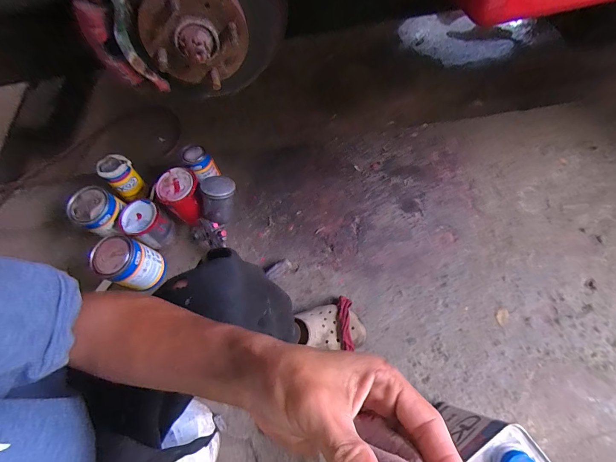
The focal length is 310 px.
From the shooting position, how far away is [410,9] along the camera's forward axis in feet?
3.99

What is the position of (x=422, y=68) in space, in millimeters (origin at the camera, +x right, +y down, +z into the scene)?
(489, -695, 1333)

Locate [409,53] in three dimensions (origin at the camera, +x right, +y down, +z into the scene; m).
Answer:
(0.446, -0.777, 1.364)

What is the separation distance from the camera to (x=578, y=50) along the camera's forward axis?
55.15 inches

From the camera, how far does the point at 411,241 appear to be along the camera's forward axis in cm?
81.6

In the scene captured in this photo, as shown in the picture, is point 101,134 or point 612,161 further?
point 101,134

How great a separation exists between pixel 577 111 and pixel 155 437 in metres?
1.40

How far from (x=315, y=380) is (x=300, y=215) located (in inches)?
28.02

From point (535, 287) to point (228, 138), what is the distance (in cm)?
115.5

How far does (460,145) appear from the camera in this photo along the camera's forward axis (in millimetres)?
950

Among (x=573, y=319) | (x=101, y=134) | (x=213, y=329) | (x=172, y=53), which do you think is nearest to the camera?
(x=213, y=329)

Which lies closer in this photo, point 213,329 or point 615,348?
point 213,329

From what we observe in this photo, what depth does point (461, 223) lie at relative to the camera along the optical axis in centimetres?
83.1

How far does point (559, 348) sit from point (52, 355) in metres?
0.89

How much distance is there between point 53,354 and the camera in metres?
0.25

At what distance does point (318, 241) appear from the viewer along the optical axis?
0.83m

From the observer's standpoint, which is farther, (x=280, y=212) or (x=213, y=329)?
(x=280, y=212)

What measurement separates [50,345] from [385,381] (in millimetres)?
256

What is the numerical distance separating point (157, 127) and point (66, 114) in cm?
32.7

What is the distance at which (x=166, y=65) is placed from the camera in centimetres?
44.2

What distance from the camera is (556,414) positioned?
2.097ft

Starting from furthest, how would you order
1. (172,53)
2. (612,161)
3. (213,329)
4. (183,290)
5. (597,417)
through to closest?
(612,161)
(597,417)
(172,53)
(183,290)
(213,329)

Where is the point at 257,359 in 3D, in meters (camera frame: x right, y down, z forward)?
(-0.032, 0.080, 0.194)
